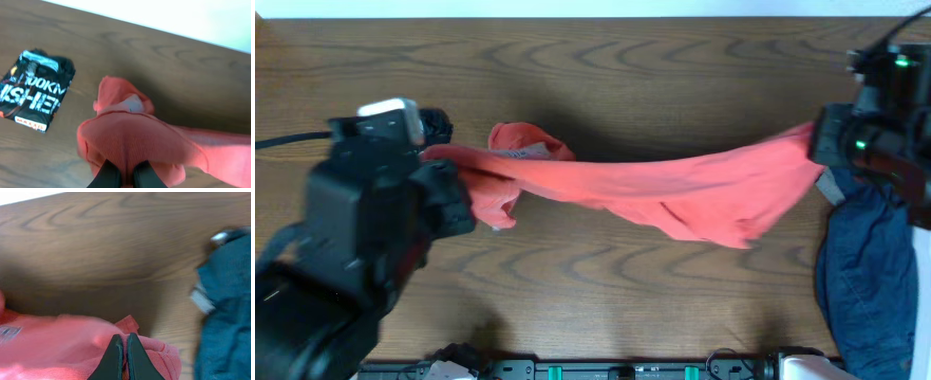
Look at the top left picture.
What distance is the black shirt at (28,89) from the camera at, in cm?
That's 47.7 cm.
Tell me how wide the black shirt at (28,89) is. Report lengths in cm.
Close to 18.9 cm.
